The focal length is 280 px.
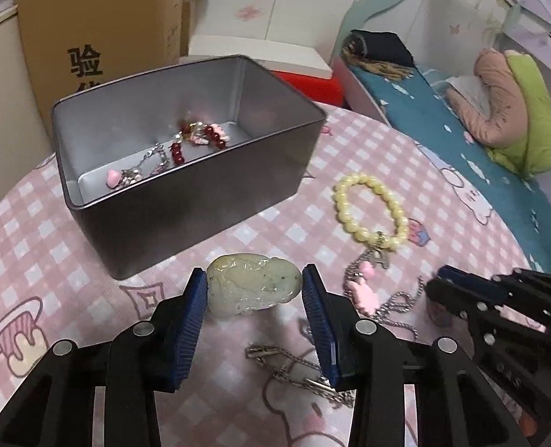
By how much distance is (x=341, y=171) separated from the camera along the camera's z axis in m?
0.23

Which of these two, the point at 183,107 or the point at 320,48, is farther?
the point at 320,48

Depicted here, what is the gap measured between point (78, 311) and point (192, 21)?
128.8cm

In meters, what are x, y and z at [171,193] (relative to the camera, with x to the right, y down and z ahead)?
(-0.044, -0.012, 0.113)

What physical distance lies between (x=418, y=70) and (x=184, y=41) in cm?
139.1

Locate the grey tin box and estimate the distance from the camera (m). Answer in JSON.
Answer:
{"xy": [149, 224], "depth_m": 0.118}

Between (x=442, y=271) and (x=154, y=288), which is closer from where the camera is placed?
(x=154, y=288)

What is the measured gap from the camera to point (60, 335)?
0.358ft

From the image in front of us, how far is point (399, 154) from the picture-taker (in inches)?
10.61

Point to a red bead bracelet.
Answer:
(207,131)

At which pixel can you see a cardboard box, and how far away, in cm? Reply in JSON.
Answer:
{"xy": [108, 21], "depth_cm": 45.5}

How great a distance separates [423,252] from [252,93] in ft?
0.60

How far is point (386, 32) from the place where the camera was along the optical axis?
112.3 centimetres

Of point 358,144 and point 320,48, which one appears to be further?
point 320,48

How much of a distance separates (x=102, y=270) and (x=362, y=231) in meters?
0.17

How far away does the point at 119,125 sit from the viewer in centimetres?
16.1

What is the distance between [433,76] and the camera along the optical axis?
130.7cm

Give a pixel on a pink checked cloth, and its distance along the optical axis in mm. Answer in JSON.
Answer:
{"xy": [31, 224], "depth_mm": 137}

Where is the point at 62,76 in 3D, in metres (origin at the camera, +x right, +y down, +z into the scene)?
(-0.600, -0.416, 0.539)

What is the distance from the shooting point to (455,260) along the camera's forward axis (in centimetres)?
20.5

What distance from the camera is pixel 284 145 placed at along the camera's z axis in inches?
5.61

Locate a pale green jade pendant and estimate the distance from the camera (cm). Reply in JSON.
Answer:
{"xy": [252, 288], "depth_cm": 11.6}
